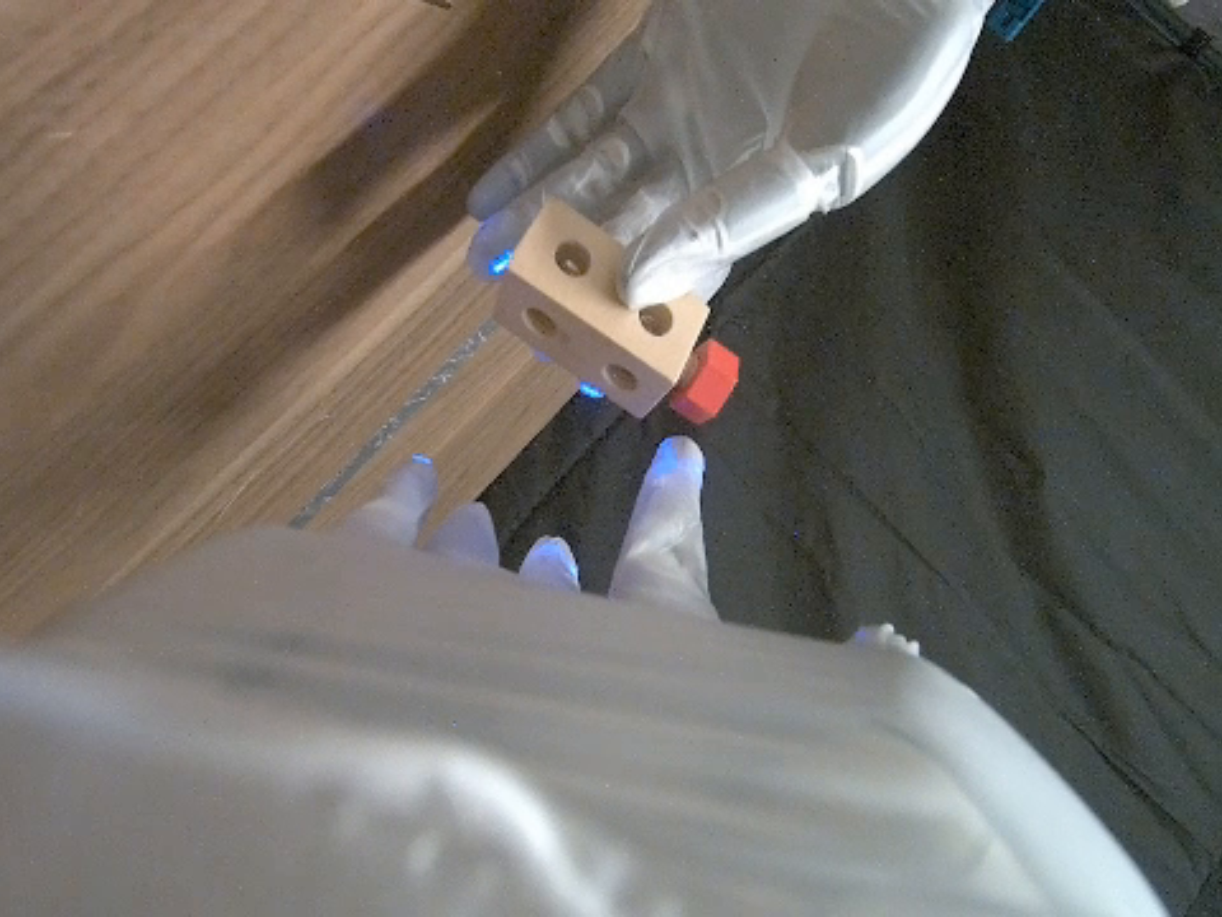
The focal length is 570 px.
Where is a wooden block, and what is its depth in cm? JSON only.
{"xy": [622, 347], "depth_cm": 18.8}
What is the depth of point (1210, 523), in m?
0.65
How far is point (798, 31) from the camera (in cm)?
18.6
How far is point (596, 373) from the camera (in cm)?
20.6
